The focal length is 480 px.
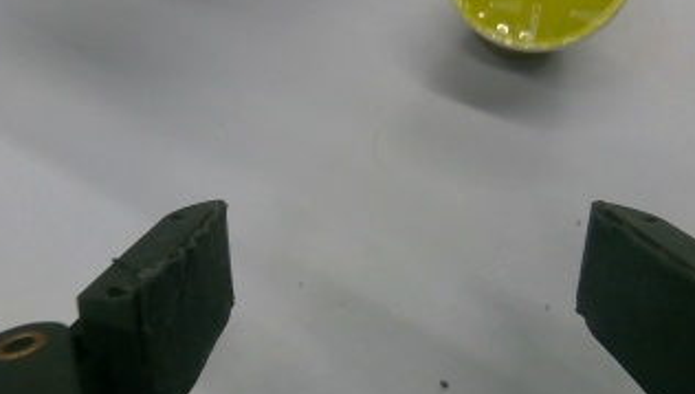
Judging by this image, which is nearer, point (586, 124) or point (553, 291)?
point (553, 291)

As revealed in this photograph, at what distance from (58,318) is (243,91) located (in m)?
0.086

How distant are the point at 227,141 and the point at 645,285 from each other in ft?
0.392

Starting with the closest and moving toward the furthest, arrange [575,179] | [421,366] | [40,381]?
[40,381]
[421,366]
[575,179]

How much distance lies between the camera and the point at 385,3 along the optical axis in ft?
0.589

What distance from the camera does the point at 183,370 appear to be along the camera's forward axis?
0.074 metres

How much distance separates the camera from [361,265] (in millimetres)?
131

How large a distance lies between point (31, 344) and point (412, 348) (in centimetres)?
8.3

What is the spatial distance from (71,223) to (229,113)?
0.057 m

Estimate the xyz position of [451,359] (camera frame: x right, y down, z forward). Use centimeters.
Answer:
(2.6, 4.0, 11.8)

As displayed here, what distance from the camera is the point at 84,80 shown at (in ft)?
0.551

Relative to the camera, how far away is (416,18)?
175 mm

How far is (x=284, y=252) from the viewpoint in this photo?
133 mm

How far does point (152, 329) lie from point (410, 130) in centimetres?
10.5

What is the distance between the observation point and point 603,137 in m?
0.146

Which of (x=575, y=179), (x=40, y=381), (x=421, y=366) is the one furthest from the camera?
(x=575, y=179)

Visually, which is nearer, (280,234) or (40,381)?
(40,381)

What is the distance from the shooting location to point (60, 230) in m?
0.140

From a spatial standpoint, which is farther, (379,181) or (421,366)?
(379,181)

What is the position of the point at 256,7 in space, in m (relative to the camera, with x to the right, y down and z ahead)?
(-0.035, -0.072, 0.182)

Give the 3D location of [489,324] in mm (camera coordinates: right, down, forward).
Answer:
(36, 33, 121)

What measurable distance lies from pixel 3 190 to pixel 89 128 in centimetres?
3.1

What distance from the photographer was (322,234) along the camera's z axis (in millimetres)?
135
